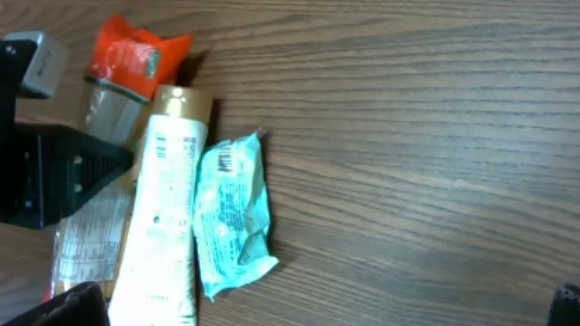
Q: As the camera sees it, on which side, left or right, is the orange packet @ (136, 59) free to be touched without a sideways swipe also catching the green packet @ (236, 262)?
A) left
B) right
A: A
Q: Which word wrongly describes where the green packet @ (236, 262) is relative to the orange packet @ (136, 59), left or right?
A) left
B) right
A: A
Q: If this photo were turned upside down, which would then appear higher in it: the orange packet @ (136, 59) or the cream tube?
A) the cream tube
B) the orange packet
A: A
